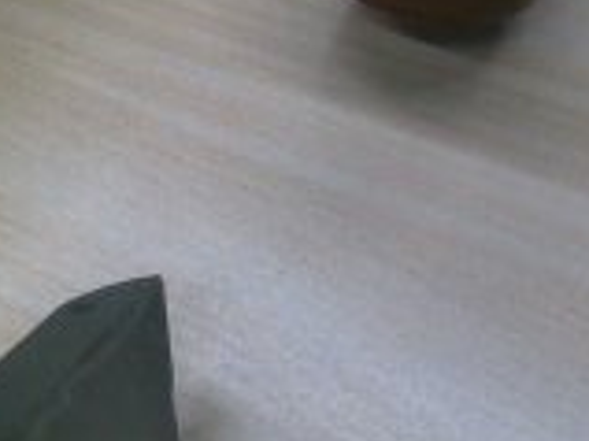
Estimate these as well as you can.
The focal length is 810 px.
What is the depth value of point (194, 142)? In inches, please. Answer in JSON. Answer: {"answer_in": 5.2}
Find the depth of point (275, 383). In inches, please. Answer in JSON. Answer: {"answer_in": 4.3}
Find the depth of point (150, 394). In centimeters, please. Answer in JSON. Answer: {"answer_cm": 8.7}
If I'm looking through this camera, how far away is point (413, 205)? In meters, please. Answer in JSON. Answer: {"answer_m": 0.122}
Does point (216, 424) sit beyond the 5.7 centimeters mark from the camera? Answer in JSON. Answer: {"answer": true}
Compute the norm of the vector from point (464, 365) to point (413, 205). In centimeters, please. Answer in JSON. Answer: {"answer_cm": 2.7}
